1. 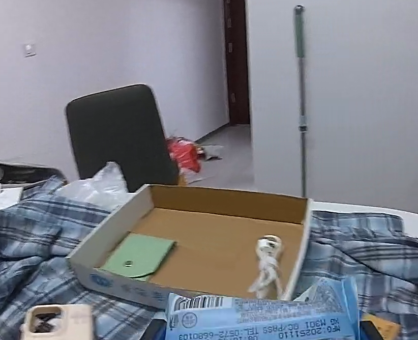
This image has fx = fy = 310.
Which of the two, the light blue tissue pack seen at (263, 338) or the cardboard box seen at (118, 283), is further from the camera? The more distant is the cardboard box.
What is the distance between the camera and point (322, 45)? Point (322, 45) sits about 47.2 in away.
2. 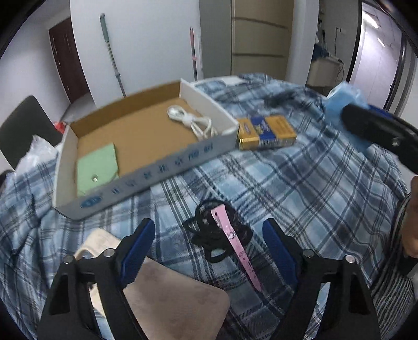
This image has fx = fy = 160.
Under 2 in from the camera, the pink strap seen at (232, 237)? no
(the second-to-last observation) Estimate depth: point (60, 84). Around 73.8 in.
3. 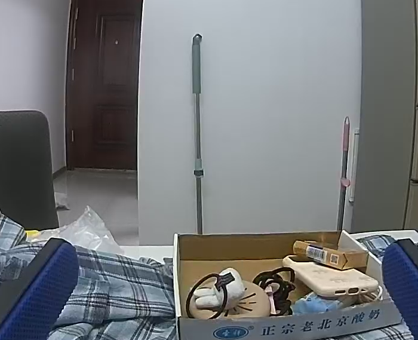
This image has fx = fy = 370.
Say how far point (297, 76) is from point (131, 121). Somewhere around 113.5 in.
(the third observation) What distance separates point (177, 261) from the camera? That's 16.7 in.
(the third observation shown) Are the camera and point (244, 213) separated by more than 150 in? no
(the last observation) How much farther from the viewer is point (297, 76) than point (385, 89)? Around 8.3 in deeper.
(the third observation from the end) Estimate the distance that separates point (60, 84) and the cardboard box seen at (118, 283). About 77.2 in, straight-line.
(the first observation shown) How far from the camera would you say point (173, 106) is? Approximately 124.4 in.
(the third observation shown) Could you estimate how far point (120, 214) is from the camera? Around 112.5 in.
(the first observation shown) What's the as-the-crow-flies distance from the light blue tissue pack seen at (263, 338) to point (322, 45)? 52.7 in
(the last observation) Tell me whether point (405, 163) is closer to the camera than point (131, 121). yes
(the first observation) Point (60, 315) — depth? It's roughly 10.2 in from the lens.
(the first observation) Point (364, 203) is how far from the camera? 52.0 in.
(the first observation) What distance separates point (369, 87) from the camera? 45.9 in or so.
